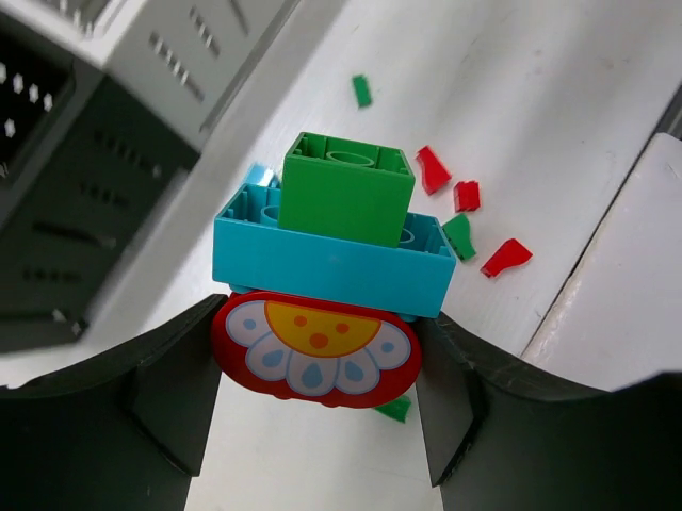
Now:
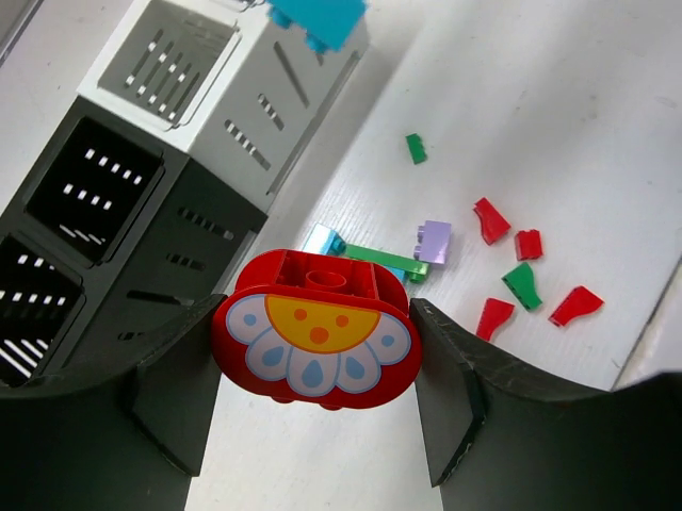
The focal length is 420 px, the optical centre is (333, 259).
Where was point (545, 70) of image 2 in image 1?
[495, 19]
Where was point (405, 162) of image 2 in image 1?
[349, 105]
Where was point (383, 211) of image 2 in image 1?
hidden
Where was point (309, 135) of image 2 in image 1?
[249, 68]
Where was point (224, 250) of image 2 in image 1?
[151, 187]
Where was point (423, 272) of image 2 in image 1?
hidden
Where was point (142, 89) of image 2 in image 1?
out of view
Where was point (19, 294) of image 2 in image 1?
out of view
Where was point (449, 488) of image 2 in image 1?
on the gripper
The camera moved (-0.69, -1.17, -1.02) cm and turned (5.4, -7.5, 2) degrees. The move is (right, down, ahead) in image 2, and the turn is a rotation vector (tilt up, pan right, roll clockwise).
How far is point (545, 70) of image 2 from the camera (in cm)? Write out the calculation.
Same point in image 1: (495, 19)
Lens distortion: small
With the camera's turn undone = (495, 19) rotated by (-5.4, 7.5, -2) degrees = (544, 50)
Shift in y = 50 - 70 = -20 px
Pixels from centre = 50 - 259 = -209 px
Depth = (focal length * move down - pixels from centre * move ahead) / shift = (420 * (-1.17) - (-209) * (-1.02)) / (-20) = (-491.4 - 213.18) / (-20) = -704.58 / (-20) = 35.2 cm
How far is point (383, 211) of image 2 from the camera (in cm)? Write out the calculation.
Same point in image 1: hidden, so can't triangulate
Depth: about 35.6 cm
